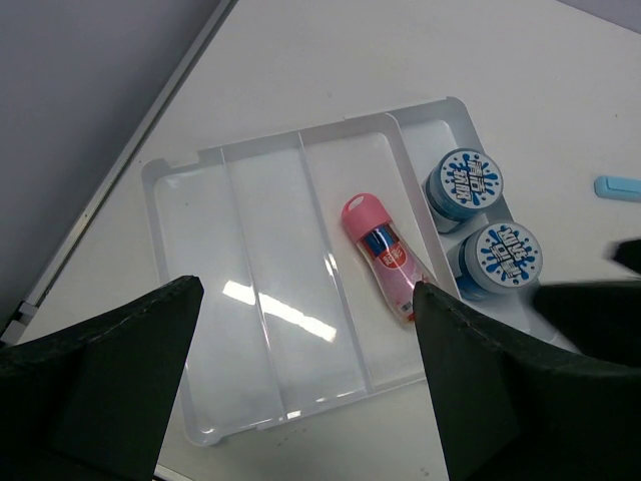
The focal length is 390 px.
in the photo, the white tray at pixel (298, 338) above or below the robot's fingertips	Below
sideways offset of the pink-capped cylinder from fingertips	0.075 m right
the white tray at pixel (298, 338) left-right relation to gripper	Left
